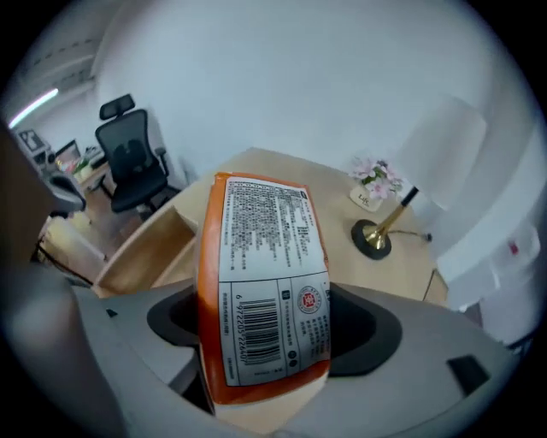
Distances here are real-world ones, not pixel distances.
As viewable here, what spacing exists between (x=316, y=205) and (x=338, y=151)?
0.352m

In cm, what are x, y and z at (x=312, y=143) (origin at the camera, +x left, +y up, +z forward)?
(-18.3, 35.5, 55.7)

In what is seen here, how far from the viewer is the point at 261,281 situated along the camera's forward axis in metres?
0.064

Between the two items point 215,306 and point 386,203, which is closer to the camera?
point 215,306

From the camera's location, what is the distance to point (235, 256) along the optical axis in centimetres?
8.3

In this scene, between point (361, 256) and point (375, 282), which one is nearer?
point (375, 282)

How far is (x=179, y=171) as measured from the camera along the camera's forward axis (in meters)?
1.130

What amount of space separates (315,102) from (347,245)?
22.77 inches

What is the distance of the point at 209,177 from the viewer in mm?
438

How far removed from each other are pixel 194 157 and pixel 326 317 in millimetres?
1239

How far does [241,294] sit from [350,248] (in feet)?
1.045

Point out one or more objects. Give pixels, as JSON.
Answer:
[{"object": "tissue pack", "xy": [261, 282]}]

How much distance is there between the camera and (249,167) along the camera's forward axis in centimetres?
50.7

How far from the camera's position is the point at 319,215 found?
0.362 metres

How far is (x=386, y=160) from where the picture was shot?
0.282 m

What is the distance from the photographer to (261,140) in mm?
644

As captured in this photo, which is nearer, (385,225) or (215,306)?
(215,306)

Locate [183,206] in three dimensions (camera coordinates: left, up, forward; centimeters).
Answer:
(26.9, 3.1, 33.5)
